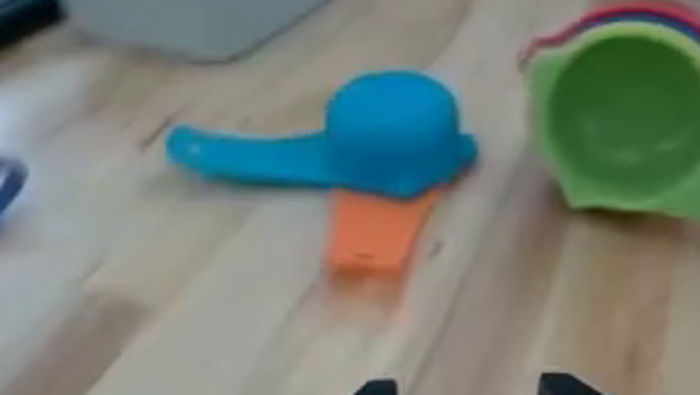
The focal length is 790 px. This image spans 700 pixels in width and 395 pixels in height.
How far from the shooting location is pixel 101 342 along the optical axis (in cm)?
27.9

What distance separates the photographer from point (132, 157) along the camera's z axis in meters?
0.389

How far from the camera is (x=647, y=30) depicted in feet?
0.964

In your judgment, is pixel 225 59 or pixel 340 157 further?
pixel 225 59

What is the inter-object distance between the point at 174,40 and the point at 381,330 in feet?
0.871

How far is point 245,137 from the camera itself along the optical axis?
1.330 ft

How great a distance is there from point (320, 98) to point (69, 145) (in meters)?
0.131

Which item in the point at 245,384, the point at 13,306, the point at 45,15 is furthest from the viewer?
the point at 45,15

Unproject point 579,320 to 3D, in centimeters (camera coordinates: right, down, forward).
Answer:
(8.5, 4.6, 28.5)

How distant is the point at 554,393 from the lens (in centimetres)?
9.7

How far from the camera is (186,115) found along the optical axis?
42.4 centimetres

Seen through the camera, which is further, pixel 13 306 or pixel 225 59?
pixel 225 59

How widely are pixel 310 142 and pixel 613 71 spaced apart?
13.9 centimetres

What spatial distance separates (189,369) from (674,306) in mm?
180

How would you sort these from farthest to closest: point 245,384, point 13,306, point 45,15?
1. point 45,15
2. point 13,306
3. point 245,384

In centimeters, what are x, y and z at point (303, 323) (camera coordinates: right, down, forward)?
(-1.7, 4.6, 28.6)

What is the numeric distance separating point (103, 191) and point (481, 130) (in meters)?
0.187

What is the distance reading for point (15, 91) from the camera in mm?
449

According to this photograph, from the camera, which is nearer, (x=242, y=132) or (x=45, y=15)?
(x=242, y=132)

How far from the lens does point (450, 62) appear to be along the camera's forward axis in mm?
481

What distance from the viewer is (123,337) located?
0.281 m

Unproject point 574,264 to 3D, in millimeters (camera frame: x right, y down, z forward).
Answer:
(91, 27, 314)

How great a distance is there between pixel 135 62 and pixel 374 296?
0.254 meters
